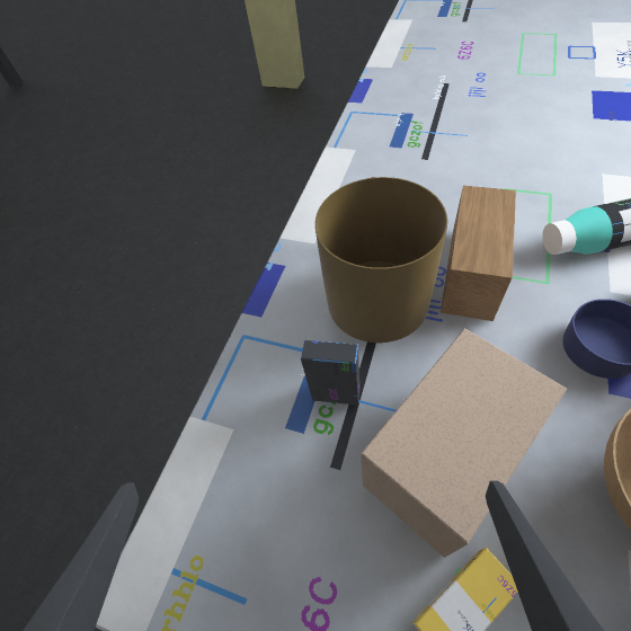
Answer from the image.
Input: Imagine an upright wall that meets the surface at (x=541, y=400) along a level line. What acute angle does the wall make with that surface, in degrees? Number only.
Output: 90
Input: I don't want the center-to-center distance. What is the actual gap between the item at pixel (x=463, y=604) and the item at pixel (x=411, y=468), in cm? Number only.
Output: 1
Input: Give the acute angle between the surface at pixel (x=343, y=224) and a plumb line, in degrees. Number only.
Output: 1
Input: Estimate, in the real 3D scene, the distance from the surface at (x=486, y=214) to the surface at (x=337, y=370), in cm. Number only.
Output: 20
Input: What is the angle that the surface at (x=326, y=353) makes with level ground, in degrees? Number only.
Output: 0
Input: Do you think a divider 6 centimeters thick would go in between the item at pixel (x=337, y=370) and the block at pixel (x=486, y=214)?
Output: Yes
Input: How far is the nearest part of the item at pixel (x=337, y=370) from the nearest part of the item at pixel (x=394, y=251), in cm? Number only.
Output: 4
